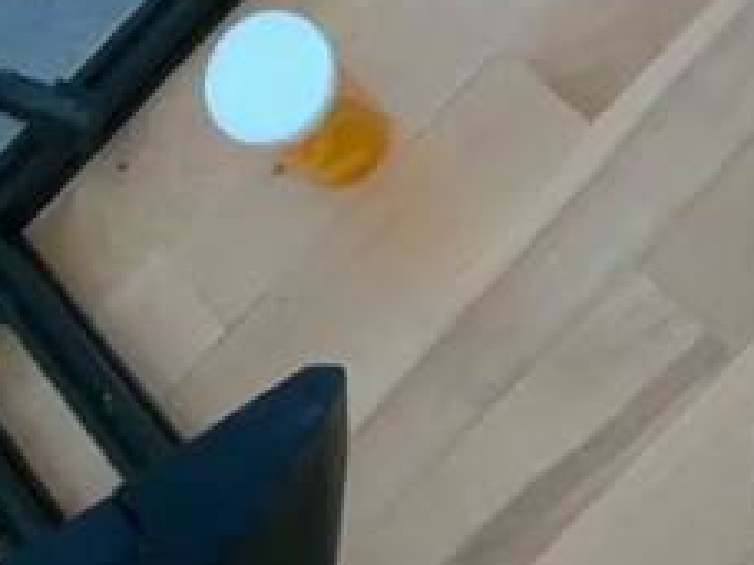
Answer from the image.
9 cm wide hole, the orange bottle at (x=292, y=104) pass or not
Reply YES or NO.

YES

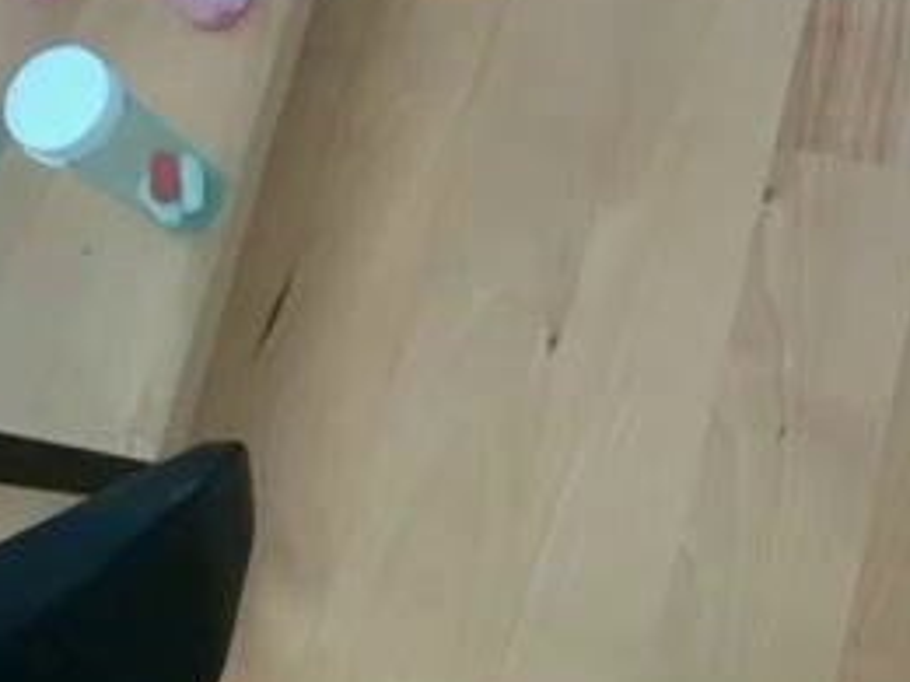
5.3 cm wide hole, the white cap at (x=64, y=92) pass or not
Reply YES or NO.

YES

